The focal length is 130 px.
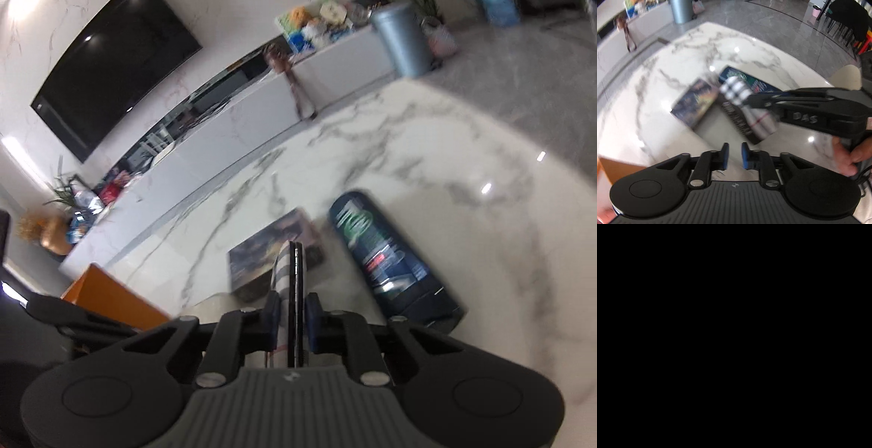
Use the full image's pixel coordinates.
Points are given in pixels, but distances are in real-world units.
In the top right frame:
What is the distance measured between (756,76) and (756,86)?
5.7 centimetres

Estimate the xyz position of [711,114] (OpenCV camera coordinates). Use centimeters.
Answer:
(-3.9, -0.1, 21.0)

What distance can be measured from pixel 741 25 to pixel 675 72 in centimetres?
113.7

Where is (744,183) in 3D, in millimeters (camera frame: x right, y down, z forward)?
(5, 36, 61)

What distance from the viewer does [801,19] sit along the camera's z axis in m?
1.33

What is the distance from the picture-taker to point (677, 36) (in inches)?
37.90

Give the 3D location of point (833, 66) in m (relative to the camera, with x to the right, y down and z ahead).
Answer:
(0.934, -0.452, 0.883)

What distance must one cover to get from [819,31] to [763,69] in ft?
6.01

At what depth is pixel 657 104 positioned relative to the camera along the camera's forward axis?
21.5cm

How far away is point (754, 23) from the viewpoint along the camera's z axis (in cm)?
108.1

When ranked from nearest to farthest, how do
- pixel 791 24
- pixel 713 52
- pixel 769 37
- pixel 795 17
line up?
1. pixel 713 52
2. pixel 769 37
3. pixel 791 24
4. pixel 795 17

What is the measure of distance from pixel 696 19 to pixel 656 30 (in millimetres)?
479

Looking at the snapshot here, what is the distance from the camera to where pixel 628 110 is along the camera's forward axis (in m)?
0.21

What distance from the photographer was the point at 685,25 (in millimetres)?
1069

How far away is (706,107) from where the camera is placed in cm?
18.9

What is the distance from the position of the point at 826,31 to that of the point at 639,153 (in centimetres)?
239.3

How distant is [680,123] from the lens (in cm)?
20.1

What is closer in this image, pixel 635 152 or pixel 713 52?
pixel 635 152

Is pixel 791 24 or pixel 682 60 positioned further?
pixel 791 24

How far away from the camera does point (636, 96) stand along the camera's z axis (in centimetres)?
22.1

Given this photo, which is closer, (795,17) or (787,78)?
(787,78)

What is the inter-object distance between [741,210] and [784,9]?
2.41m

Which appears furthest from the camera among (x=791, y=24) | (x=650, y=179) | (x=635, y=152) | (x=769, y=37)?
(x=791, y=24)
